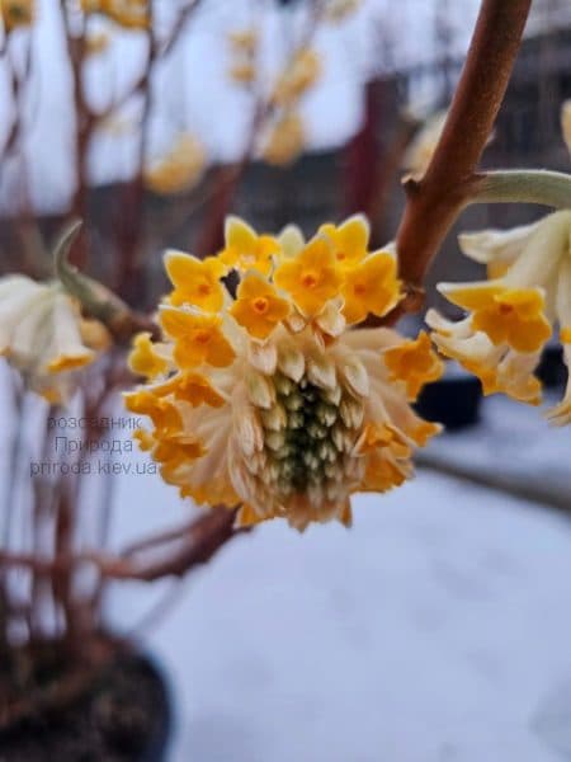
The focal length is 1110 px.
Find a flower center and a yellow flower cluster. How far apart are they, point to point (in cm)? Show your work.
Flower center: at (308, 440), depth ≈ 18.4 cm
Yellow flower cluster: at (283, 376), depth ≈ 18.3 cm
Gap in the image plane ≈ 1.1 cm
Depth gap = 18.4 − 18.3 = 0.1 cm
Straight-line distance = √(gap in the image plane² + depth gap²) = √(1.1² + 0.1²) = 1.1 cm
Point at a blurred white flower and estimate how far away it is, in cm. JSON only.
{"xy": [178, 167], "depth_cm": 54.8}
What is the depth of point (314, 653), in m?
0.537
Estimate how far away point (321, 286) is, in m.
0.176
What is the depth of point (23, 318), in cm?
20.9
